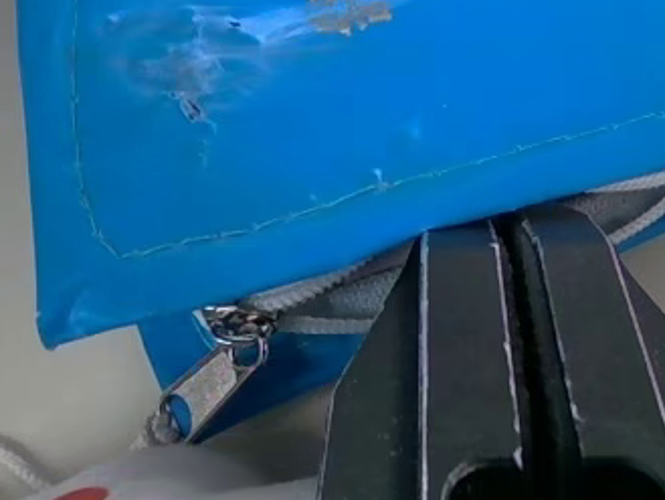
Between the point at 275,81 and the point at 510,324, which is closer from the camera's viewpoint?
the point at 510,324

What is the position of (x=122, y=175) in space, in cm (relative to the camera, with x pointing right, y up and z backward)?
(-2.4, 0.9, -9.2)

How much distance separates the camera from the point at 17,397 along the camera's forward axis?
11.4cm

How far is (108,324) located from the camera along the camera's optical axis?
0.271 feet

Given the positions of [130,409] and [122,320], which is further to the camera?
[130,409]

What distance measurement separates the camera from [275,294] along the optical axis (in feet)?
0.309

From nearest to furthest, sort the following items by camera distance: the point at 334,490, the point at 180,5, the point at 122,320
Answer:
the point at 334,490, the point at 122,320, the point at 180,5

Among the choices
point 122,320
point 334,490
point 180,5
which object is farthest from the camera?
point 180,5

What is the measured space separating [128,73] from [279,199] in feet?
0.088

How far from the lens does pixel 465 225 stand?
0.087 metres

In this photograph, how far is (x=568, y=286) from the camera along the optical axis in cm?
7.0

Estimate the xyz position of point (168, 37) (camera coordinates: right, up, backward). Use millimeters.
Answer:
(-21, 27, -103)

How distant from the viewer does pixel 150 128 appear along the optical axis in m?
0.096

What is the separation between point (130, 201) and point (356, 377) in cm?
3.8

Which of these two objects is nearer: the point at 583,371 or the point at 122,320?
the point at 583,371

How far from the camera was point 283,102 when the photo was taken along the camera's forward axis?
97 millimetres

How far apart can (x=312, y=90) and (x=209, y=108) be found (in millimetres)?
13

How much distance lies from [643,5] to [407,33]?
3.5 cm

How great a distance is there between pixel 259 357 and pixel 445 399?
0.043 m

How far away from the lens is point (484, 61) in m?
0.098

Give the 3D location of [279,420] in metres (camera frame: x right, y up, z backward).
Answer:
(-0.007, -0.023, -0.113)

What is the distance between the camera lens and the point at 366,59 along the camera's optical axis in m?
0.099

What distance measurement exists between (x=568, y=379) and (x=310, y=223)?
36 mm
